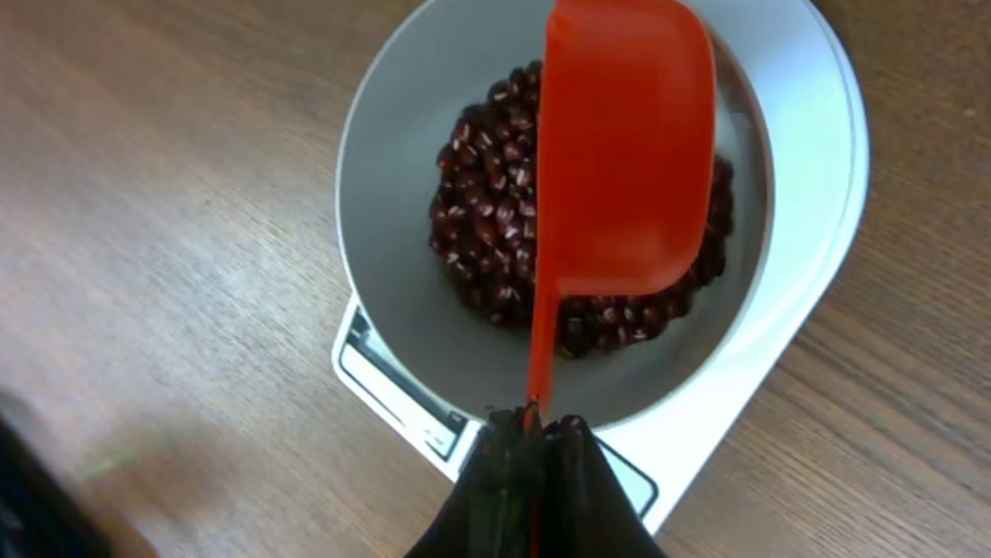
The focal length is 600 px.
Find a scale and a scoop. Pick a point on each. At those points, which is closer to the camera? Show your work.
Scale: pixel (769, 23), depth ~ 16.9 cm
Scoop: pixel (625, 121), depth ~ 9.9 cm
Comparison: 9.9 < 16.9
Answer: scoop
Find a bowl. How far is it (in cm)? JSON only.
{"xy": [473, 32], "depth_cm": 17.3}
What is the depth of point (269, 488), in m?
0.31
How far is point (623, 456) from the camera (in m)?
0.21
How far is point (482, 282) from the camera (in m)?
0.19
